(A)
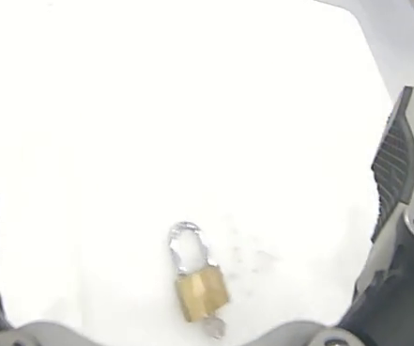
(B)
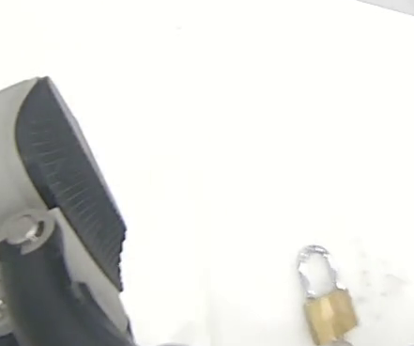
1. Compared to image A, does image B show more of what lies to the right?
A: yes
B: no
B
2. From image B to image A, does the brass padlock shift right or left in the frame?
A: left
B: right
A
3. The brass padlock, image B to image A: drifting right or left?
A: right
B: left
B
